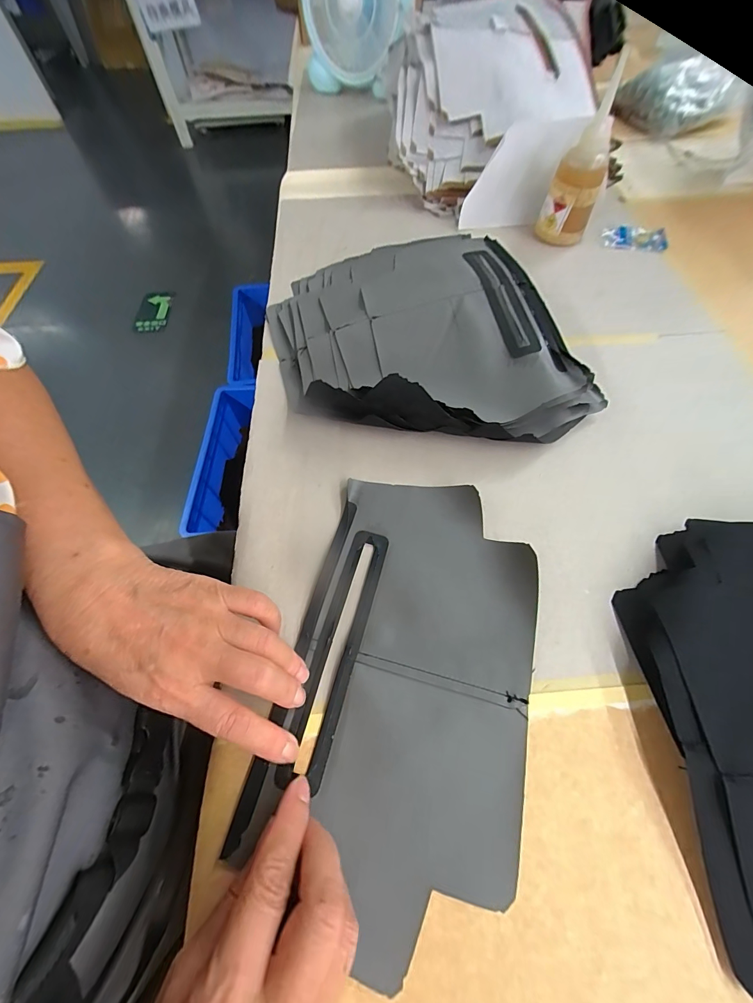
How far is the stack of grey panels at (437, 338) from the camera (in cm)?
40.0
